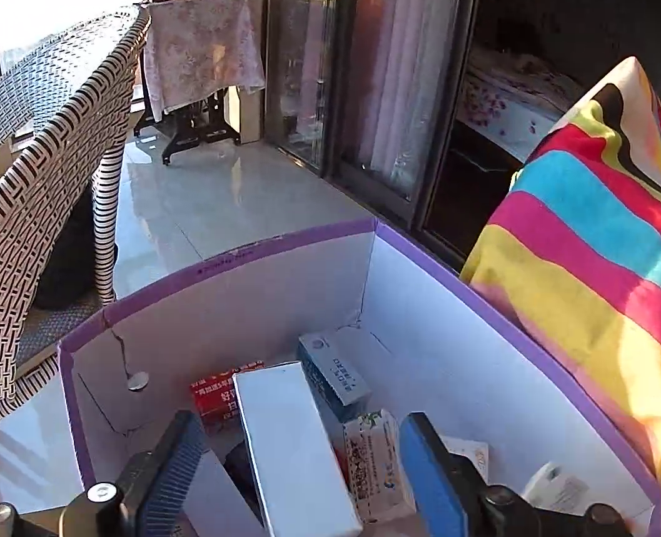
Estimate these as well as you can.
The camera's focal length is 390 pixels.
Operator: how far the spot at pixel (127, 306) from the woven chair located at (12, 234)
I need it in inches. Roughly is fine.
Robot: roughly 4 in
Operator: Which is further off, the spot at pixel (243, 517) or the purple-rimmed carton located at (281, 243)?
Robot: the purple-rimmed carton located at (281, 243)
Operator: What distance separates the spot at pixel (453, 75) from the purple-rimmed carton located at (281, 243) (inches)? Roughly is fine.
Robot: roughly 37 in
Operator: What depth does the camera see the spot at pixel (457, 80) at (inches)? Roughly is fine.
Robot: roughly 37 in
